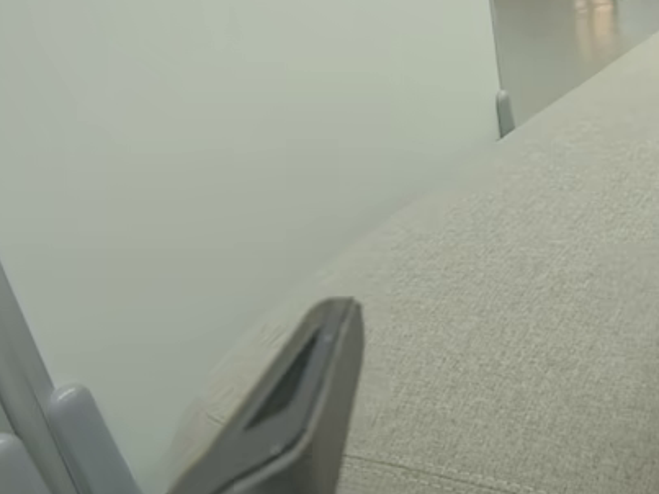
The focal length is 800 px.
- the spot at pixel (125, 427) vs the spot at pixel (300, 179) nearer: The spot at pixel (125, 427).
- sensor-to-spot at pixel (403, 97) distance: 44.8 inches.
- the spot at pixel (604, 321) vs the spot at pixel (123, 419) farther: The spot at pixel (123, 419).
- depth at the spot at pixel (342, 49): 40.1 inches.
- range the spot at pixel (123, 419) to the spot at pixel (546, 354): 19.5 inches.
